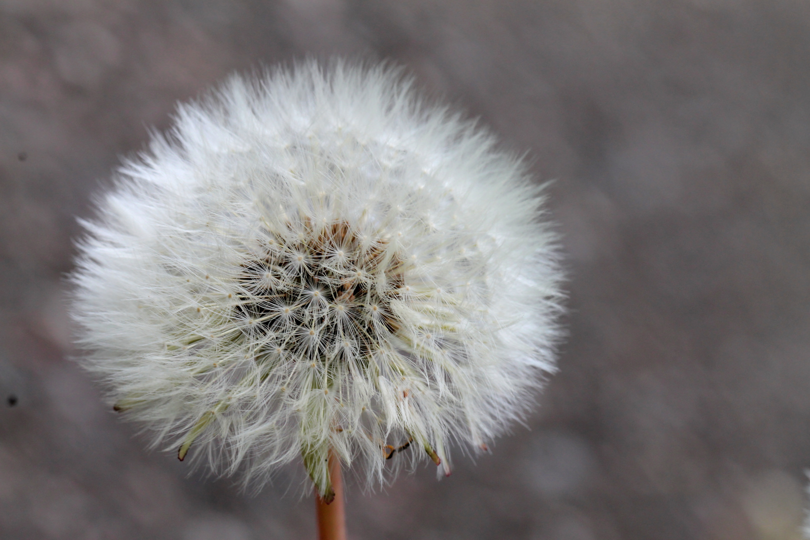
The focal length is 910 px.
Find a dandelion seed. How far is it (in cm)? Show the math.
Pixel: (319, 281)
Endpoints: (72, 277), (558, 281)
Span in the image = √((558 - 72)² + (281 - 277)²) = 486 px
Physical span ≈ 4.4 cm
Depth = focal length × physical span / span in the image = 910 × 4.4 / 486 = 8.2 cm
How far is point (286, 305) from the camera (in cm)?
8.1
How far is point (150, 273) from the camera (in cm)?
8.1
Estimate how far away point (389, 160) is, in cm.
8.7
